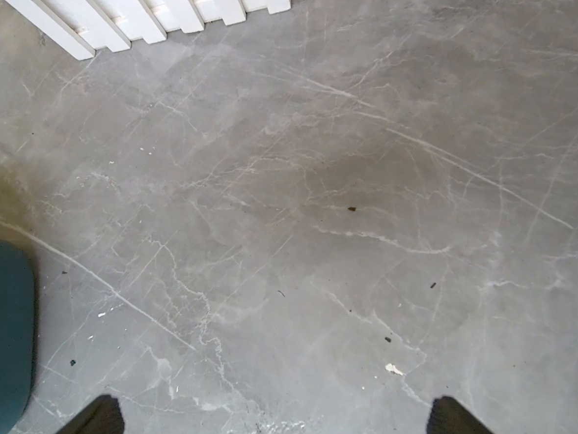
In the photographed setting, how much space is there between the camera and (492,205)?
8.42 inches

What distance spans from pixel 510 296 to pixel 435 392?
0.068 meters

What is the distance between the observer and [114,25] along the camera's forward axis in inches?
10.72

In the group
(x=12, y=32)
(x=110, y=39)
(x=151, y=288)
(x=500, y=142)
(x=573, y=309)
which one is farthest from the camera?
(x=12, y=32)

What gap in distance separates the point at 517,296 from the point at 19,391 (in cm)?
33.5

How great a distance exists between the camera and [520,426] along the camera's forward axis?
0.612 feet

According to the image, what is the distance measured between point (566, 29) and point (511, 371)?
20.6cm

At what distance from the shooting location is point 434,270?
21.1 cm

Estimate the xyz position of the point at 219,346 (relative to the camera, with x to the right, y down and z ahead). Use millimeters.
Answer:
(-48, 83, 224)

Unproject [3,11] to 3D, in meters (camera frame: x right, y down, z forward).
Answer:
(-0.305, -0.204, 0.340)

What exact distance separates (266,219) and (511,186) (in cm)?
15.5

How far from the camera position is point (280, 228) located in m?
0.234

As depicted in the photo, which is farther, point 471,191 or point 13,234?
point 13,234

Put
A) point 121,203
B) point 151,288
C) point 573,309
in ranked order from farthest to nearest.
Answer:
point 121,203 > point 151,288 > point 573,309

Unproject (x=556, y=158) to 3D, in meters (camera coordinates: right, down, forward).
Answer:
(0.162, -0.033, 0.214)

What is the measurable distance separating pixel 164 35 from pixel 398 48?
7.57 inches

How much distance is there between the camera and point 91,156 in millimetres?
277

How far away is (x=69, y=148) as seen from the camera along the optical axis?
28.4 cm

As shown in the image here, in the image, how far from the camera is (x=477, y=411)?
191 mm

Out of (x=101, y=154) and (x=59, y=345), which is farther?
(x=101, y=154)

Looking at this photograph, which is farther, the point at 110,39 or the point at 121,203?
the point at 110,39

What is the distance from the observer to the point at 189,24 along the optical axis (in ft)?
0.903

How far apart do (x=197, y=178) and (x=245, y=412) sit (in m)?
0.158
